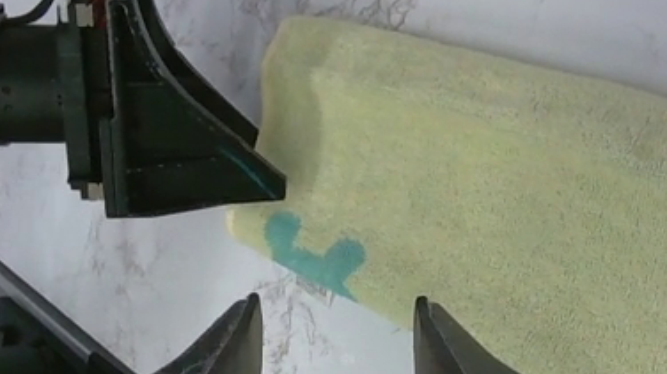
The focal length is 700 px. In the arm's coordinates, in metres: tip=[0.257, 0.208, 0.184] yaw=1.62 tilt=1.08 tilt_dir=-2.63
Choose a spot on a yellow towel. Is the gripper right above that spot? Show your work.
Yellow towel: at (593, 222)
Going straight down, the gripper lands at: (596, 284)
Offset right in the picture ≈ -0.001 m
Offset up in the picture ≈ 0.024 m
Picture right, in the arm's axes = (cos(yaw), sin(yaw)) = (cos(1.62), sin(1.62)) = (-0.049, 0.999)
Picture up, in the arm's axes = (-sin(yaw), cos(yaw)) = (-0.999, -0.049)
Move = offset right * picture right + offset up * picture up = -0.001 * (-0.049, 0.999) + 0.024 * (-0.999, -0.049) = (-0.024, -0.002) m
Target = tip + move = (0.257, 0.208) + (-0.024, -0.002) = (0.233, 0.206) m
Length of the move = sqrt((-0.024)^2 + (-0.002)^2) = 0.024 m
Lined up (within 0.02 m)? 0.024 >= 0.02, so no
